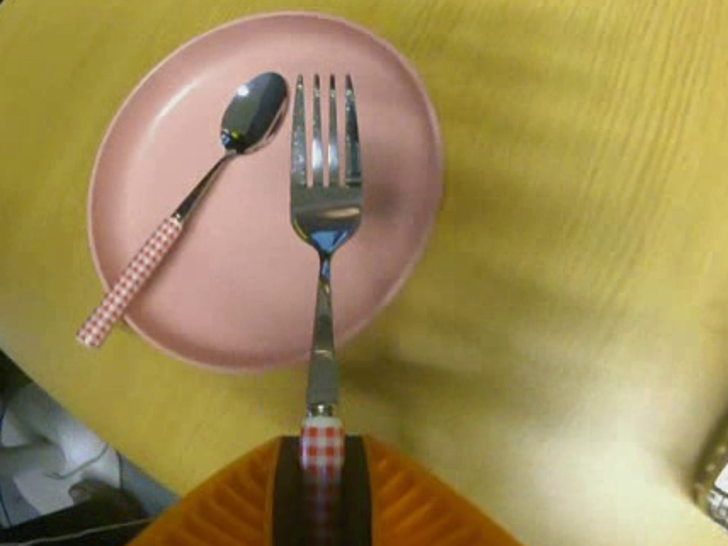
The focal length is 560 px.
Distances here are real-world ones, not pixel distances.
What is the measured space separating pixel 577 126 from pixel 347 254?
5.33 inches

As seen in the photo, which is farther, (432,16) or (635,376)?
(432,16)

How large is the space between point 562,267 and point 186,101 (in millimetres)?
232

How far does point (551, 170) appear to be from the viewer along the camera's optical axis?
253mm

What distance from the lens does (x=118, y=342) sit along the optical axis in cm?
30.2

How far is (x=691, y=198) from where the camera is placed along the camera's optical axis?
0.23 m

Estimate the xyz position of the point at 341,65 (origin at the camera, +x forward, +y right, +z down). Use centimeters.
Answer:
(27.9, -1.1, -12.7)

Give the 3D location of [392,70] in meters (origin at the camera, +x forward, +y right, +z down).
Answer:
(0.262, 0.015, -0.116)

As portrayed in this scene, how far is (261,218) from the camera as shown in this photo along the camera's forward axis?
0.28 m

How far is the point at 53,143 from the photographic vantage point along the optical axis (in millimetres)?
340

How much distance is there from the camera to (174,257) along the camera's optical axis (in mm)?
290

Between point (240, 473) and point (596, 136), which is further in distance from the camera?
point (596, 136)

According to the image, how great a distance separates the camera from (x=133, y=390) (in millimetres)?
295

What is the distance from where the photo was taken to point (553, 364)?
0.24 metres

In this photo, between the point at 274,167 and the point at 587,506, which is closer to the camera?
the point at 587,506

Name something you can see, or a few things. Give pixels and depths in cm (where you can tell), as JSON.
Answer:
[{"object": "fork", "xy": [325, 186]}, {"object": "wooden table", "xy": [676, 109], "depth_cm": 24.0}, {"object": "spoon", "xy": [191, 208], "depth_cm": 28.2}, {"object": "pink plate", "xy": [182, 279], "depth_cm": 28.7}]

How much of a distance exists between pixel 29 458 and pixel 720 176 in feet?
4.73

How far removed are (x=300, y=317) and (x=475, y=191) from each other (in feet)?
0.36
